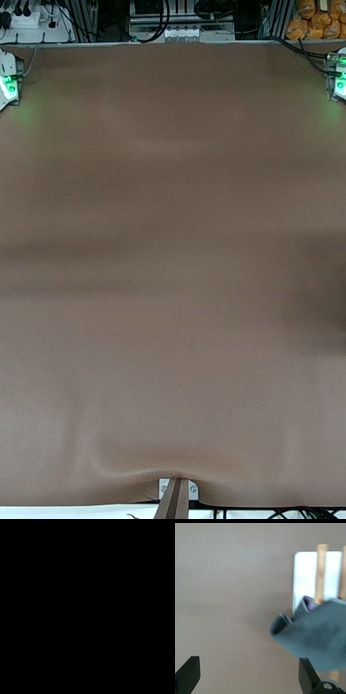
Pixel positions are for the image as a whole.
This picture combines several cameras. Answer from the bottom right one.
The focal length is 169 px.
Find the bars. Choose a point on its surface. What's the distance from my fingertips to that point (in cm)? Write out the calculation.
Where the fingertips would meet: pixel (249, 667), depth ≈ 16.4 cm
Bars: pixel (321, 571), depth ≈ 24.7 cm
Forward = object depth − fingertip depth = 24.7 − 16.4 = 8.3 cm
Right of the fingertips ≈ 10.0 cm
Down from the fingertips ≈ -11.0 cm
Straight-line distance = √(forward² + right² + down²) = √(8.3² + 10.0² + (-11.0)²) = 17.0 cm
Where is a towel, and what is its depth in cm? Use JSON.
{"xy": [324, 636], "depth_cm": 27.1}
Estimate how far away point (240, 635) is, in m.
0.437
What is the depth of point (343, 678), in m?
0.410
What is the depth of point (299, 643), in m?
0.279
